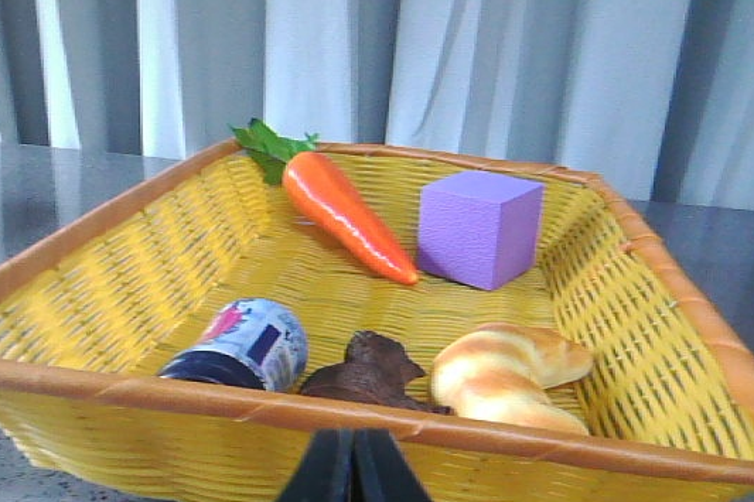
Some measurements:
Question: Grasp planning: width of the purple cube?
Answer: 8.1 cm

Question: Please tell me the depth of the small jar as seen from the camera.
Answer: 28.0 cm

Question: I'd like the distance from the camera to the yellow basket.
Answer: 28.2 cm

